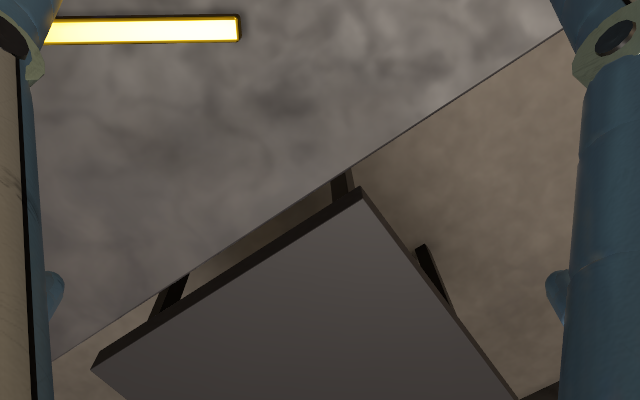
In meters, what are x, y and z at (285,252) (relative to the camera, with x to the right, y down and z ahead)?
(-0.045, 0.068, 0.654)

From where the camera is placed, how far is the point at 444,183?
1146mm

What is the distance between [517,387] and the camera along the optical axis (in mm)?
1438

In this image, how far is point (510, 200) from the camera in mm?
1169

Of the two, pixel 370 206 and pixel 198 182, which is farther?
pixel 370 206

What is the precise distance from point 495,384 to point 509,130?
560mm

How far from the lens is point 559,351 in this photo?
4.530 ft

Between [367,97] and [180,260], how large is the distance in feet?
0.481

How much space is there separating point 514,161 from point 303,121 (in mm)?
969

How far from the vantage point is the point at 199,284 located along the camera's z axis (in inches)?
49.39

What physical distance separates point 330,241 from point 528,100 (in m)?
0.652

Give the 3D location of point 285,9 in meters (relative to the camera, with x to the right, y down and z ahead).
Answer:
(-0.017, -0.091, 0.241)

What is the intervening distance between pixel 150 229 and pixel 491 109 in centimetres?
93.0

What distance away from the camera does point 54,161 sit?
27.2cm

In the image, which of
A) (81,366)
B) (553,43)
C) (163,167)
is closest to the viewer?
(163,167)

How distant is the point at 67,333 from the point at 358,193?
391mm

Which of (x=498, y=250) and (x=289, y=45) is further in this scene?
(x=498, y=250)

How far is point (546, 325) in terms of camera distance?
4.392 feet

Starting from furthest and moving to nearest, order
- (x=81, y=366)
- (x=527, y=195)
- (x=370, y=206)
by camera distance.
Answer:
(x=81, y=366) > (x=527, y=195) > (x=370, y=206)

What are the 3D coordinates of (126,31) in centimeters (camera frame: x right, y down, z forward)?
(-8.9, -7.8, 23.2)

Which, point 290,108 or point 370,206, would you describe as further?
point 370,206

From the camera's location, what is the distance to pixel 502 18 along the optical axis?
9.64 inches

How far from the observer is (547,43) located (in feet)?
3.322
